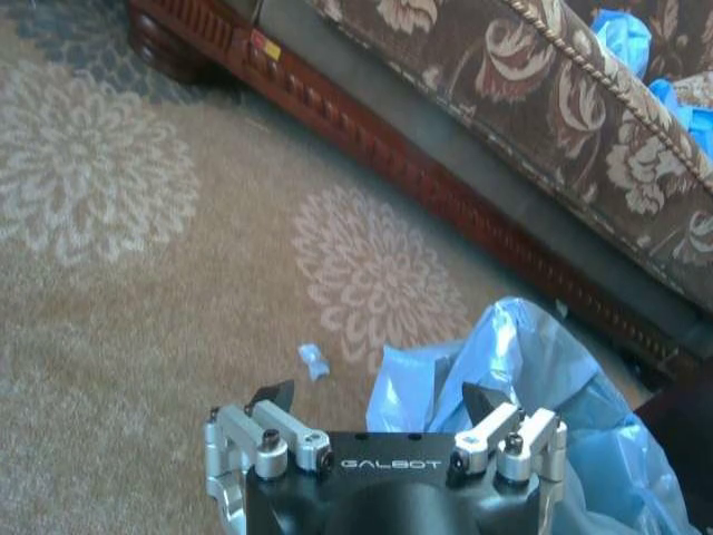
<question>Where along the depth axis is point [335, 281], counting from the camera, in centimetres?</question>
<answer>66.7cm.</answer>
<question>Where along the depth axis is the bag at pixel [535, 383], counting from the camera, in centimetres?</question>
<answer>36.2cm.</answer>
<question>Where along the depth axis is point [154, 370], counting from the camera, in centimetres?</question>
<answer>41.7cm.</answer>
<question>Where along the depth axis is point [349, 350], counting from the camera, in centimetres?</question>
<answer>59.4cm.</answer>
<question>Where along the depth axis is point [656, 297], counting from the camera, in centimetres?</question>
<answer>102.3cm.</answer>
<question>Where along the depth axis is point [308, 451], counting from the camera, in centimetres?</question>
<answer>12.2cm.</answer>
